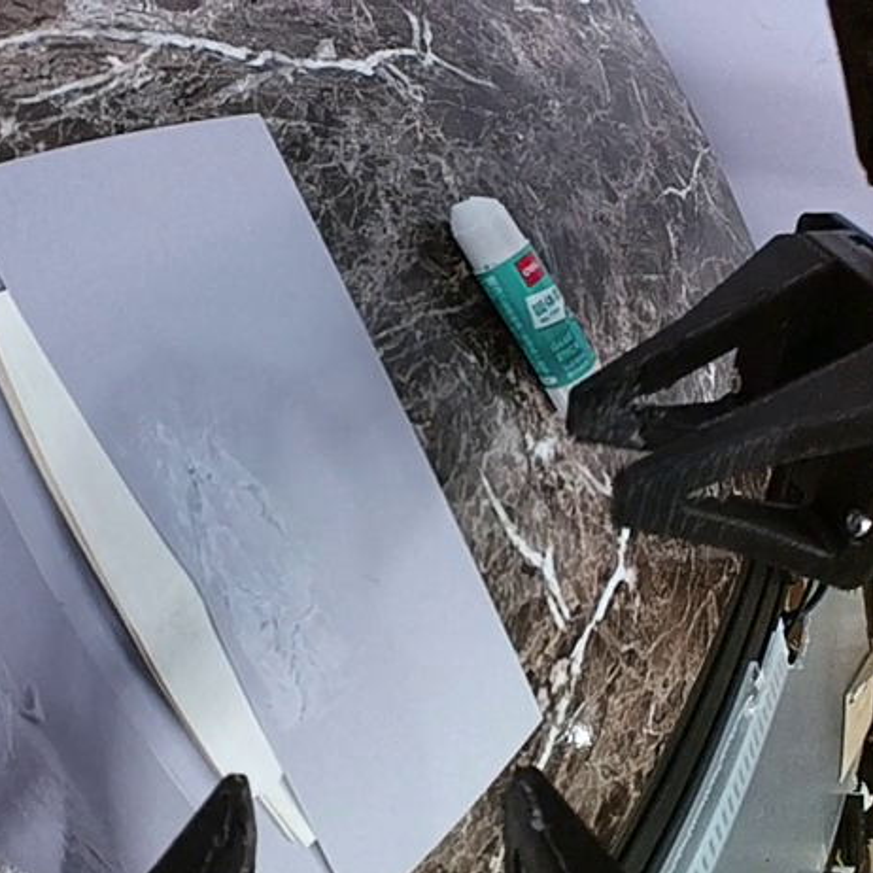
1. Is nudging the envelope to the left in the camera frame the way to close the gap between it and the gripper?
no
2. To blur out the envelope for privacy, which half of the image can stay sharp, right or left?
right
